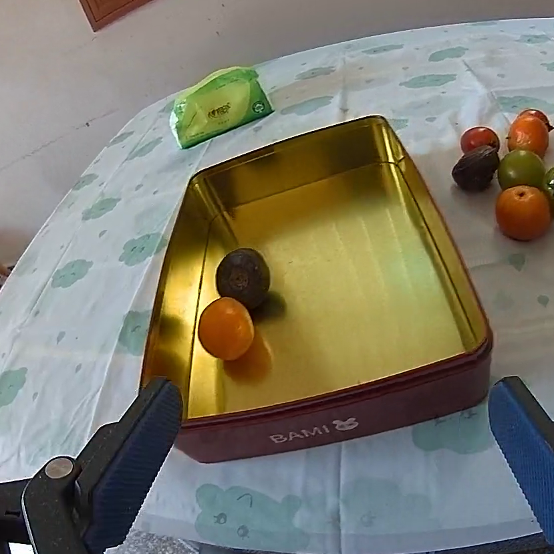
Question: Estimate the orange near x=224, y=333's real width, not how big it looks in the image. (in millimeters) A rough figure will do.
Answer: roughly 36mm

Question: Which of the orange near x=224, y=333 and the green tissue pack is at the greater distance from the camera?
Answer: the green tissue pack

